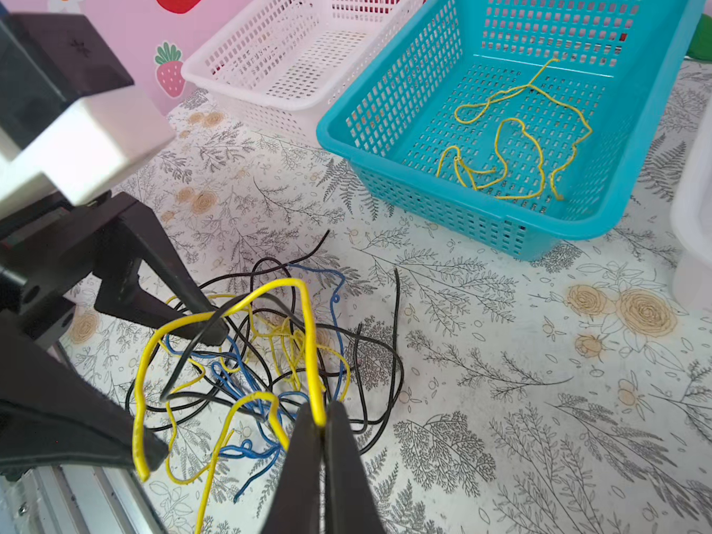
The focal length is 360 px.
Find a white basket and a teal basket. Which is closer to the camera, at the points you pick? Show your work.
White basket: at (285, 58), depth ≈ 64.4 cm
Teal basket: at (603, 18), depth ≈ 41.7 cm
Depths: 41.7 < 64.4
Closer to the camera: teal basket
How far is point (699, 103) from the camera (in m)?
0.393
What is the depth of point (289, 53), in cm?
65.0
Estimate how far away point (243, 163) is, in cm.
53.4
